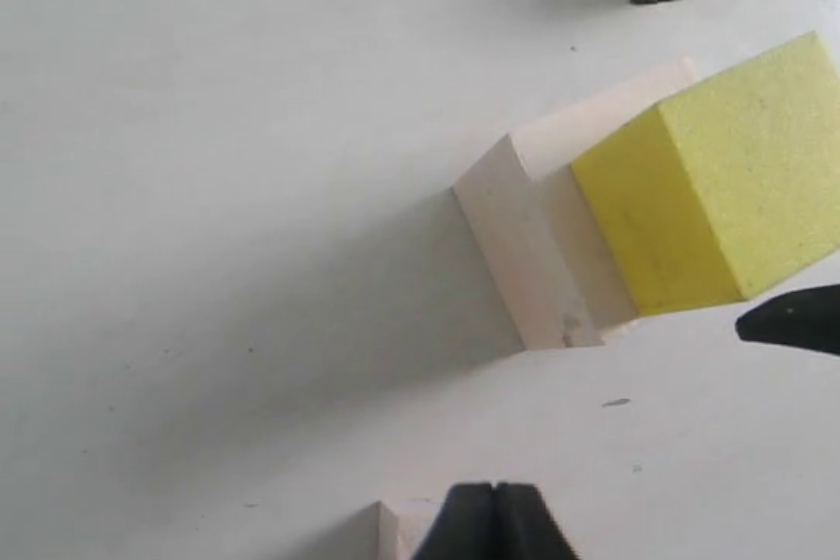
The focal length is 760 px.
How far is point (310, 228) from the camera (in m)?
0.31
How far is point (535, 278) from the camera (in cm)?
29.2
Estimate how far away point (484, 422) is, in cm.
33.1
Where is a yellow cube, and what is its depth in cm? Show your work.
Position in the image: (746, 177)
Endpoints: (689, 89), (779, 280)
Size in pixels = sqrt((779 - 689)^2 + (280 - 89)^2) = 211 px
Real size ≈ 5.8 cm
Distance = focal length * real size / size in pixels = 760 * 5.8 / 211 = 20.9 cm
